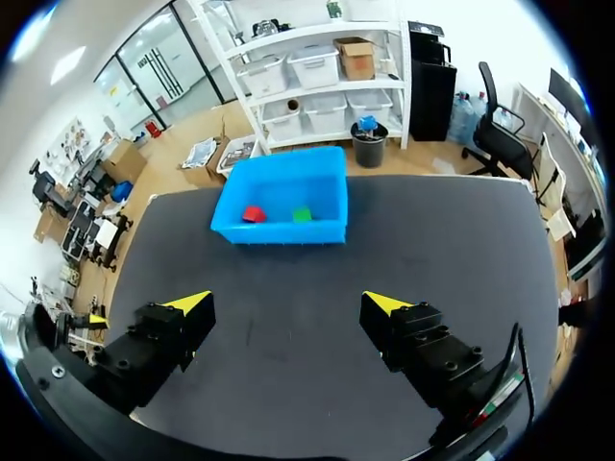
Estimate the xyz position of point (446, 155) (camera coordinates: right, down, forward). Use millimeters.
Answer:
(1189, -544, 1214)

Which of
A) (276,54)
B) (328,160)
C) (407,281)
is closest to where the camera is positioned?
(407,281)

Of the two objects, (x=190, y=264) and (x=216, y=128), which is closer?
(x=190, y=264)

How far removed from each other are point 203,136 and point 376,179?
2656 millimetres

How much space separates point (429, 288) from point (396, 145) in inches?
58.13

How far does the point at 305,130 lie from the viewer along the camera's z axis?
1.459 metres

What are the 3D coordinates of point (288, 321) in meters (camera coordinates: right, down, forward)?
(-0.011, 0.148, 0.285)

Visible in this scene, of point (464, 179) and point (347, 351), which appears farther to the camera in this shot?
point (464, 179)

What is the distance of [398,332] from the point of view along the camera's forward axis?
0.068 m

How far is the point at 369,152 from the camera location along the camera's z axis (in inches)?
47.84

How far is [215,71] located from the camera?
8.007 ft

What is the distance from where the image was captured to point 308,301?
0.294 meters

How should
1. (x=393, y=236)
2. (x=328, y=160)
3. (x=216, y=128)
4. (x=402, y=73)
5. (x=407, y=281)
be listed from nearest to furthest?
(x=407, y=281) → (x=393, y=236) → (x=328, y=160) → (x=402, y=73) → (x=216, y=128)

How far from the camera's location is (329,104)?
1.270 m

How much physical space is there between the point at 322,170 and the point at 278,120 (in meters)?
1.162

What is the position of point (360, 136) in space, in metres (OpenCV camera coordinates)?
(0.431, -0.578, 1.215)

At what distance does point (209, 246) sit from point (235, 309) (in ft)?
0.506

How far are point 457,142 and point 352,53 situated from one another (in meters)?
1.196

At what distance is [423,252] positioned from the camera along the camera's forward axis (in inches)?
11.03

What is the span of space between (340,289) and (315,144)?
57.20 inches

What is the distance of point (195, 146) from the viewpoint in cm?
169.8

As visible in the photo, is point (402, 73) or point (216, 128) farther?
point (216, 128)

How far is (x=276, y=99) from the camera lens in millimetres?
1175
